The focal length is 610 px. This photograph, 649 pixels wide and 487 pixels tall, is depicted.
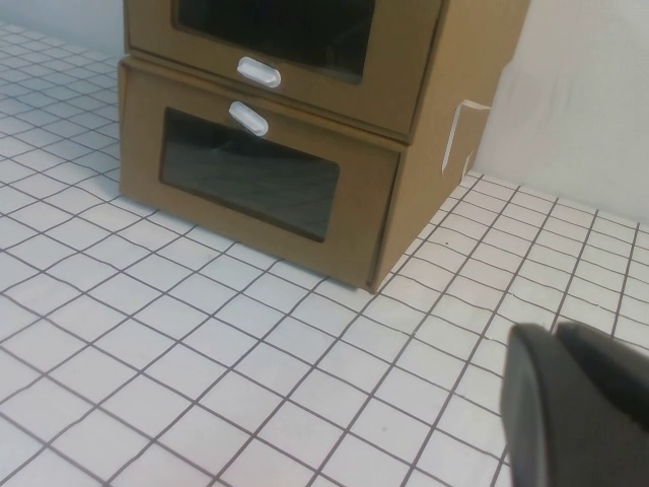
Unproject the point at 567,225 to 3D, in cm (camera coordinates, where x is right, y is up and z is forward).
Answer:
(29.0, 2.9, 71.3)

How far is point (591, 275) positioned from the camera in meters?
0.63

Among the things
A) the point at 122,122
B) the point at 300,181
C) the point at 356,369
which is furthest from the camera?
the point at 122,122

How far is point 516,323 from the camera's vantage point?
54.0 centimetres

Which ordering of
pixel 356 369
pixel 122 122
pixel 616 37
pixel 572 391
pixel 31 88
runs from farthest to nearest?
pixel 31 88
pixel 616 37
pixel 122 122
pixel 356 369
pixel 572 391

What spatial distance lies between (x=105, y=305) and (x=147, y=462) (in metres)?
0.16

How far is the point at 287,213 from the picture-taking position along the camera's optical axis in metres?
0.55

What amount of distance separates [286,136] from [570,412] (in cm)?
47.1

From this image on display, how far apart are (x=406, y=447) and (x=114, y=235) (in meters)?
0.33

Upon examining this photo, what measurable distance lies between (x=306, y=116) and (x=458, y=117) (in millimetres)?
178

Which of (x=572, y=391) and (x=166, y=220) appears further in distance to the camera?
(x=166, y=220)

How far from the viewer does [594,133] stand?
73.6 cm

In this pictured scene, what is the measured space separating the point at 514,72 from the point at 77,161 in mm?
523

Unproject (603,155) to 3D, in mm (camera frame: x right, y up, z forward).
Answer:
(344, 114, 740)

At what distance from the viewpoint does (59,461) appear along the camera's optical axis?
0.36m

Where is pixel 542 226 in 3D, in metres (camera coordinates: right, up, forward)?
(0.258, 0.027, 0.704)

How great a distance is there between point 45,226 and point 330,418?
0.33 m

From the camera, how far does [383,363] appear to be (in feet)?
1.55

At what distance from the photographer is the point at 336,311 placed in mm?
519

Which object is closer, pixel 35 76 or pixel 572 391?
pixel 572 391

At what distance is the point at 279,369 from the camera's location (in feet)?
1.49

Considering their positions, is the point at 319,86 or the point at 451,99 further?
the point at 451,99

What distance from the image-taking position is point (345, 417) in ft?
1.38
